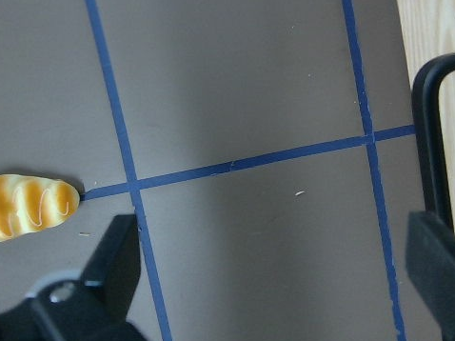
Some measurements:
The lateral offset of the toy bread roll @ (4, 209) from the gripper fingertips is twenty-three centimetres left.
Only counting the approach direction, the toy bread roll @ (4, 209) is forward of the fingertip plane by twenty-two centimetres.
